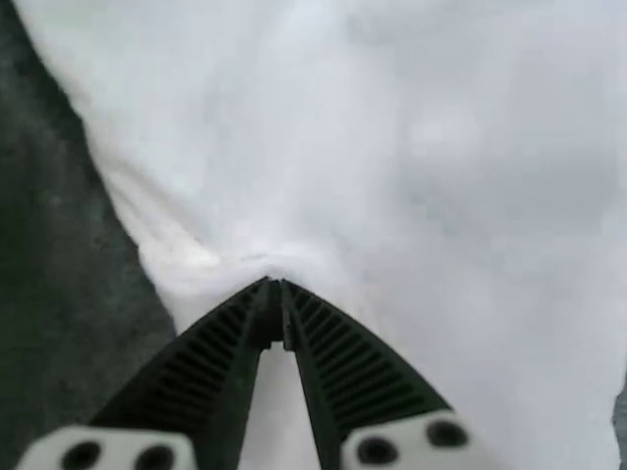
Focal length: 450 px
**Question:** Which one's nearer, the surface at <521, 113> or the surface at <350, 404>?
a: the surface at <350, 404>
b: the surface at <521, 113>
**Answer:** a

